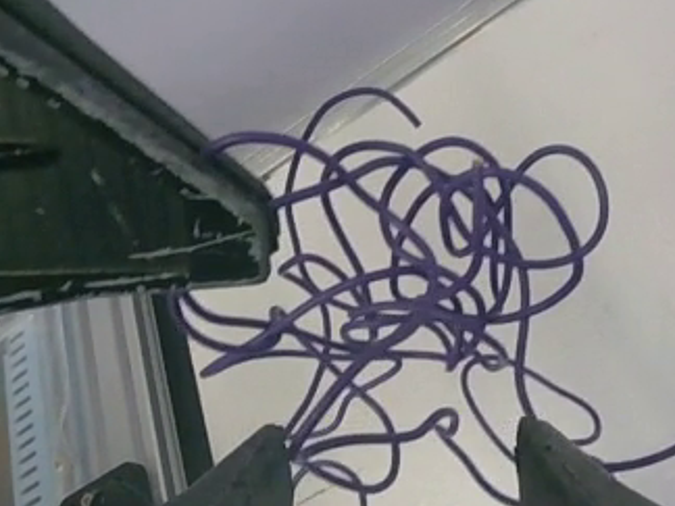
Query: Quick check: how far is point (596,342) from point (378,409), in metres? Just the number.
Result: 0.120
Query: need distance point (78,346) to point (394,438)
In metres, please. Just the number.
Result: 0.273
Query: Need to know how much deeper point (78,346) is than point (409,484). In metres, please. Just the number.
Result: 0.181
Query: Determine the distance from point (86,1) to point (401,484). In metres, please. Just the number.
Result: 0.325
